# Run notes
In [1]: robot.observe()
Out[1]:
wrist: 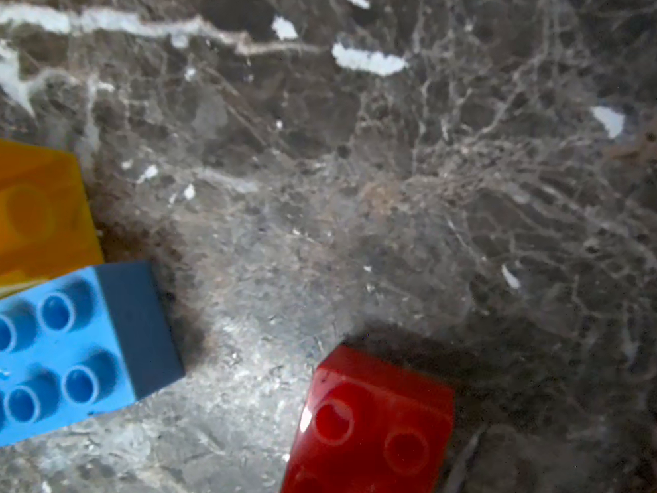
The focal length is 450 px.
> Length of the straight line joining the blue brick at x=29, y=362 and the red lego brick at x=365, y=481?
8.4 centimeters
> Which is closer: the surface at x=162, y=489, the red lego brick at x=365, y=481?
the red lego brick at x=365, y=481
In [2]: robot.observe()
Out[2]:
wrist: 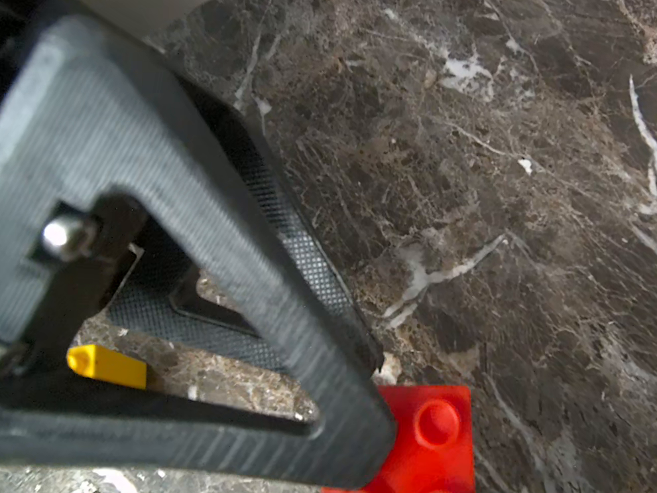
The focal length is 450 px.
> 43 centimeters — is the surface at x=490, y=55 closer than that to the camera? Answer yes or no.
yes
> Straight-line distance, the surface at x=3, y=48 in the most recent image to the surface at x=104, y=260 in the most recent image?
3.5 centimeters
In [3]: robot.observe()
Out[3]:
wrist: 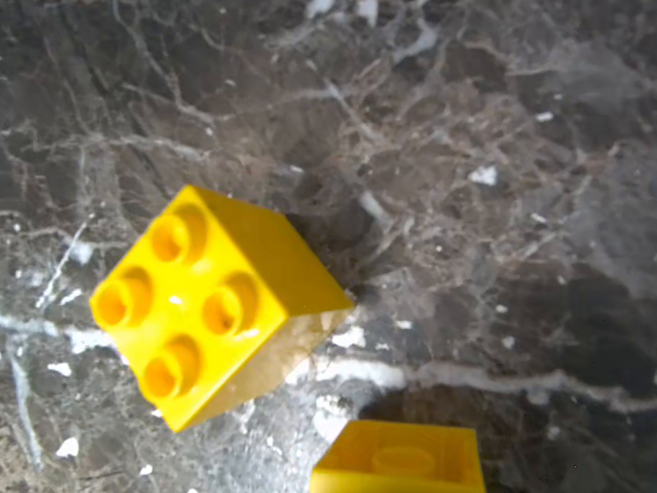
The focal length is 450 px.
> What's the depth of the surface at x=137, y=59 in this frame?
14.7 centimeters
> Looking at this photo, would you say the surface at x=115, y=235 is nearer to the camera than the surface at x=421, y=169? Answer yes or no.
no
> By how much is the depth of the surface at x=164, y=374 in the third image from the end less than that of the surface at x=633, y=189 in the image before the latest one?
9.1 centimeters
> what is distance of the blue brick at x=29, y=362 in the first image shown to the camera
11.6 centimeters
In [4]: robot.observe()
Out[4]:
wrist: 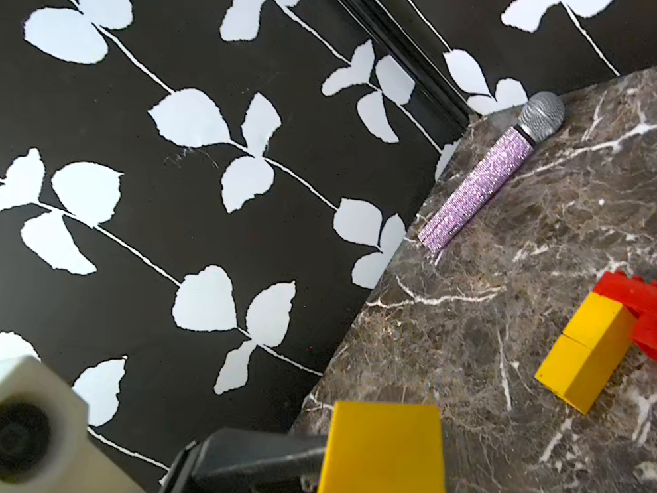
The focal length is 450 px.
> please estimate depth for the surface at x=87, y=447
15.7 centimeters
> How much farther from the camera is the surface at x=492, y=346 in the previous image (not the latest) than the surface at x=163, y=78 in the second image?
2.8 centimeters
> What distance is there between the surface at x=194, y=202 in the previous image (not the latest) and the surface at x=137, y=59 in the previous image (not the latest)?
7.8 centimeters
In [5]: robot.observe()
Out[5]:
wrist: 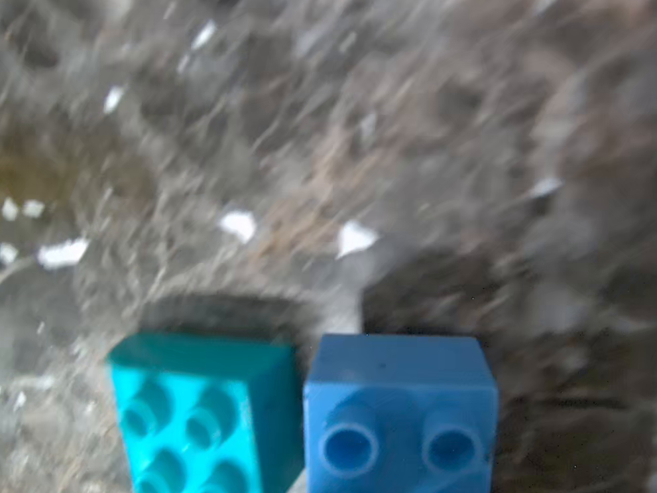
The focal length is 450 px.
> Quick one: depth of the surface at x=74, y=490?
15.6 centimeters
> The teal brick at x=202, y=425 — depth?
9.3 centimeters
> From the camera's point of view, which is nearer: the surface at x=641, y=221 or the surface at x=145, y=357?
the surface at x=641, y=221
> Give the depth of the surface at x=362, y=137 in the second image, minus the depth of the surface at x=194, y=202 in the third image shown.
14.5 centimeters
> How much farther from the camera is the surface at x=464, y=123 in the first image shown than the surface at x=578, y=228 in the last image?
3.0 centimeters
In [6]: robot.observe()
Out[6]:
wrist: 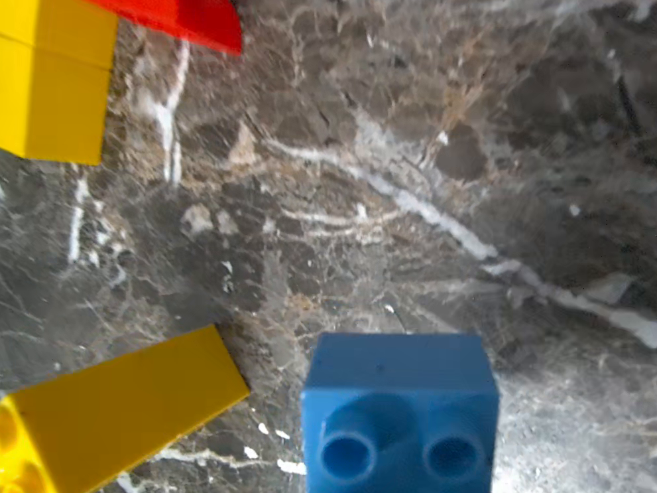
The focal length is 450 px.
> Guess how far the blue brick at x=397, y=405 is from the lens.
6.9 centimeters
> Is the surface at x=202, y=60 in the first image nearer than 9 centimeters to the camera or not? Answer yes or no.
no
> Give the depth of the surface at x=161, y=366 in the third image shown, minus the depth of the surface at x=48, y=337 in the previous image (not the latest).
-5.5 centimeters
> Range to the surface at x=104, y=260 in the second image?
8.1 centimeters
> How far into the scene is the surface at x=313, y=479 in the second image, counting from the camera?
8.3 centimeters
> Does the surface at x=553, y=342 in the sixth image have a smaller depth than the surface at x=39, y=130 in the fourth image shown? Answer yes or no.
yes
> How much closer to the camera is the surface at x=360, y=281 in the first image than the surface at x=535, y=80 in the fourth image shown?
51.9 centimeters
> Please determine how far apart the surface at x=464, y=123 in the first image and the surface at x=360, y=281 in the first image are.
4.4 centimeters
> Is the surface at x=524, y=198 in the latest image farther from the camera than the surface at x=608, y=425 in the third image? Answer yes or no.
yes
